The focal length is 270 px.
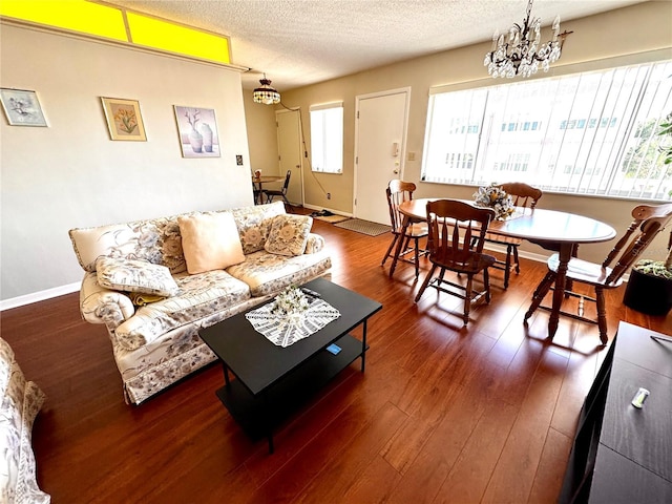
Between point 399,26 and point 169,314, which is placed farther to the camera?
point 399,26

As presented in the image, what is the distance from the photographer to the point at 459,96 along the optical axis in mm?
3379

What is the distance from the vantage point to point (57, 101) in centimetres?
227

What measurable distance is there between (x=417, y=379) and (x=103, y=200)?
323 cm

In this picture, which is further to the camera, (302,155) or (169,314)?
(302,155)

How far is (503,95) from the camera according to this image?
3047 millimetres

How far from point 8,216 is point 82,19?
181cm

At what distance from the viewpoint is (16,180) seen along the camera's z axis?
2.21m

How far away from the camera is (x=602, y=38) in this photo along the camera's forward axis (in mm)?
2436

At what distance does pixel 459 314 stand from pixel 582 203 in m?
1.96

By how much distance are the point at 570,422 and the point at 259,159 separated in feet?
20.9

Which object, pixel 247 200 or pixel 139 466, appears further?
pixel 247 200

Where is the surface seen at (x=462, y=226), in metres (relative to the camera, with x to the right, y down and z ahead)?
(1.00, -0.20, 2.11)

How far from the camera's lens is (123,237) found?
1.78m

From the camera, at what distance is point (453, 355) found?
5.75ft

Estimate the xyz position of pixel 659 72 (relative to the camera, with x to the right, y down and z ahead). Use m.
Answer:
(2.75, -1.52, 2.25)

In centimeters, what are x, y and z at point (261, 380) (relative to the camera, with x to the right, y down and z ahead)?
(-29, 50, 103)

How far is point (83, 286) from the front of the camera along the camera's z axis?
1.54m

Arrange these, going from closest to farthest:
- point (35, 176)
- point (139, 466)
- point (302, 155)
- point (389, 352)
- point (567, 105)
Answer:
point (139, 466), point (389, 352), point (35, 176), point (567, 105), point (302, 155)

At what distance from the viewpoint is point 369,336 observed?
6.32 feet

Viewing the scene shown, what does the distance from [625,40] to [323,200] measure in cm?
443

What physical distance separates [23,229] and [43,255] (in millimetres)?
264

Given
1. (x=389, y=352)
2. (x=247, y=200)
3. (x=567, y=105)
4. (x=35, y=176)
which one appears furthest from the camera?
(x=247, y=200)
